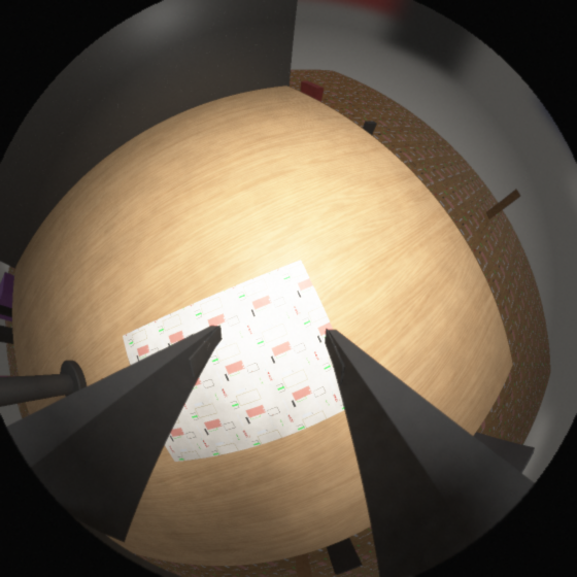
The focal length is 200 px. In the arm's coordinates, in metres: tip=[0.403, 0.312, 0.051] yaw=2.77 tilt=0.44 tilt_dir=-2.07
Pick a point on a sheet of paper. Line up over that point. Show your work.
Sheet of paper: at (250, 365)
Where the gripper would land: (274, 336)
Gap right in the picture ≈ -0.029 m
Gap up in the picture ≈ -0.037 m
Picture right, in the arm's axes = (cos(yaw), sin(yaw)) = (cos(2.77), sin(2.77)) = (-0.932, 0.363)
Picture up, in the arm's axes = (-sin(yaw), cos(yaw)) = (-0.363, -0.932)
Move = gap right × picture right + gap up × picture up = -0.029 × (-0.932, 0.363) + (-0.037) × (-0.363, -0.932) = (0.040, 0.024) m
New position = tip + move = (0.403, 0.312) + (0.040, 0.024) = (0.443, 0.336) m
Length of the move = √(0.040² + 0.024²) = 0.047 m
Lined up to begin with (within 0.02 m)? 0.047 ≥ 0.02, so no
